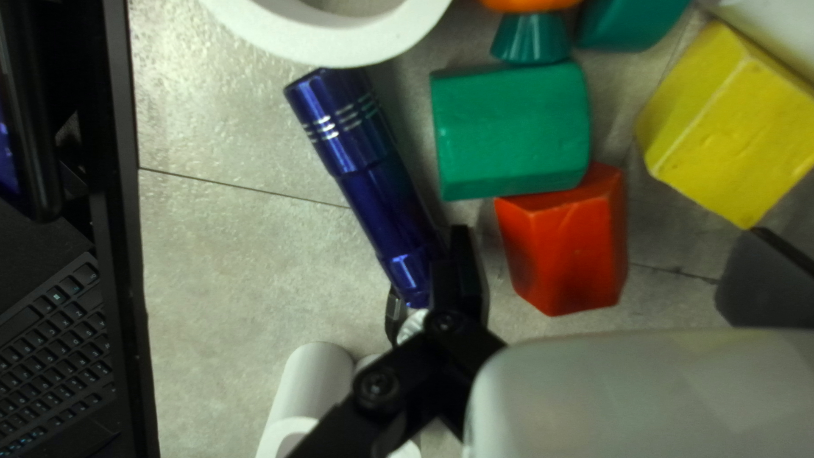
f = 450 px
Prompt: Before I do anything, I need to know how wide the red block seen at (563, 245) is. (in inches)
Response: 1.5

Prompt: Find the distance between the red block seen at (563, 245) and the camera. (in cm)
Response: 13.7

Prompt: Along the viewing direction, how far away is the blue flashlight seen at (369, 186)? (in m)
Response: 0.142

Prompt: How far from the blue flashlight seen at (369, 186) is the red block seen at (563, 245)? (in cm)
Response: 6.2

